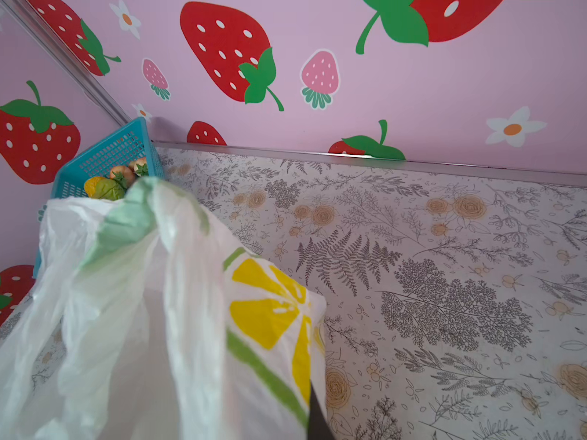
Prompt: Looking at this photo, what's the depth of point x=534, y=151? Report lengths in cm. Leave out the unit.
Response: 37.5

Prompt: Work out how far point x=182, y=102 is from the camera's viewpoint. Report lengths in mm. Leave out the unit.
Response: 589

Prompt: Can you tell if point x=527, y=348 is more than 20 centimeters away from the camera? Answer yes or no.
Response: Yes.

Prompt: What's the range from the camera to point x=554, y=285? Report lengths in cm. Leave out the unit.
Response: 30.4

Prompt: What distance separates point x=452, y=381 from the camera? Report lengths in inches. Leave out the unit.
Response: 11.2

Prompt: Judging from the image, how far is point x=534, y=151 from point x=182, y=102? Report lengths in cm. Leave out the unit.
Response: 68.3

